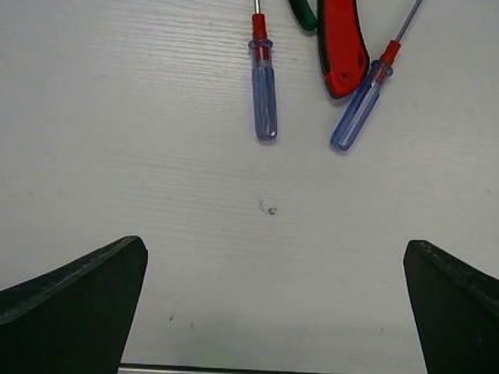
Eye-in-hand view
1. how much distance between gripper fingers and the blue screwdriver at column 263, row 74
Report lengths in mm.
From the fingertips, the distance to the blue screwdriver at column 263, row 74 comes to 244 millimetres.
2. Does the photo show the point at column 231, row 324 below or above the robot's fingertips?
The point at column 231, row 324 appears below the robot's fingertips in the photo.
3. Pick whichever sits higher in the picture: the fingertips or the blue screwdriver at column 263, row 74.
In the picture, the blue screwdriver at column 263, row 74 appears higher than the fingertips.
